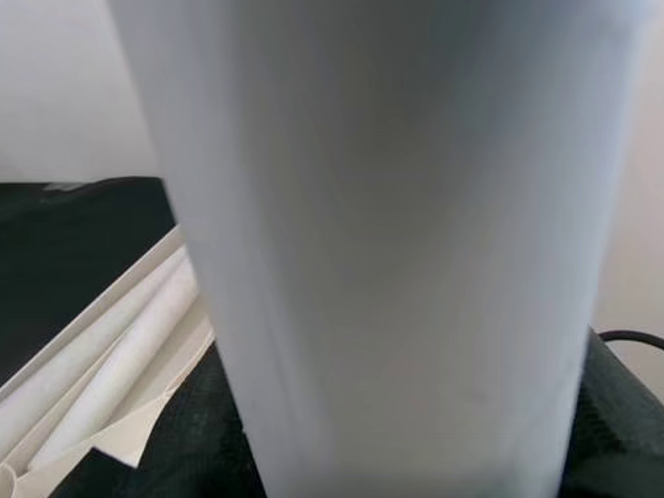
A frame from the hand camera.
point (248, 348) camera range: 2.4 inches
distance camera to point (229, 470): 2.6 inches
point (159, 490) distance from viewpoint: 2.4 inches
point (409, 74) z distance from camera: 1.7 inches
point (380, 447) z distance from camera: 2.4 inches
